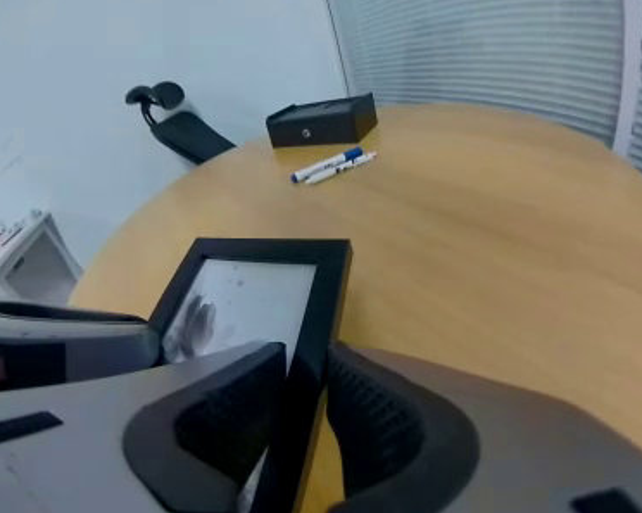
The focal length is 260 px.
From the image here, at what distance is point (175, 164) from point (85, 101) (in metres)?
0.61

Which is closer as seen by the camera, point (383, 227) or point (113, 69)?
point (383, 227)

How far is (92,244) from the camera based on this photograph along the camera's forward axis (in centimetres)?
131.3

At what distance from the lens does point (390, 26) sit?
73.2cm

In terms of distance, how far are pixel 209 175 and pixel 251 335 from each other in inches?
23.97

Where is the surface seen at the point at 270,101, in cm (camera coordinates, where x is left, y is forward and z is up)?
(28.8, 130.9, 88.3)

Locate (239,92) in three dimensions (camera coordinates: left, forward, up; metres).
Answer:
(0.450, 1.217, 0.893)

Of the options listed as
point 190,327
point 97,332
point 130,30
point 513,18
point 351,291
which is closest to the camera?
point 97,332

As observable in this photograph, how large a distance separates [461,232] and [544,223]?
0.10 metres

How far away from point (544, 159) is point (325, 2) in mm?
1220

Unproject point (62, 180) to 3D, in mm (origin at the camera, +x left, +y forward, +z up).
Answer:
(1451, 1043, 370)

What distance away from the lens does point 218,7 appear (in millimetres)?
911

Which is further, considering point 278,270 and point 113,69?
point 113,69

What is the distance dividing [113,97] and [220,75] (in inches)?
23.20

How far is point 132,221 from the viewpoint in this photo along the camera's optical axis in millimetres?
530

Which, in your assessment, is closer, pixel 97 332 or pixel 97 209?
pixel 97 332

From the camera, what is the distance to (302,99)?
4.506 ft

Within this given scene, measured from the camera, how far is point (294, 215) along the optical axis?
36.9 cm

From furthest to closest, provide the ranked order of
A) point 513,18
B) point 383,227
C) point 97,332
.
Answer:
1. point 513,18
2. point 383,227
3. point 97,332

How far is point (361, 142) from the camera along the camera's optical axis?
53.6cm

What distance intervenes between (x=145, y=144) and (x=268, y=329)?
152.2 centimetres

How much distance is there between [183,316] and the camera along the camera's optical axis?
14.2cm

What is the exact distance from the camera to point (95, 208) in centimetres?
121.5
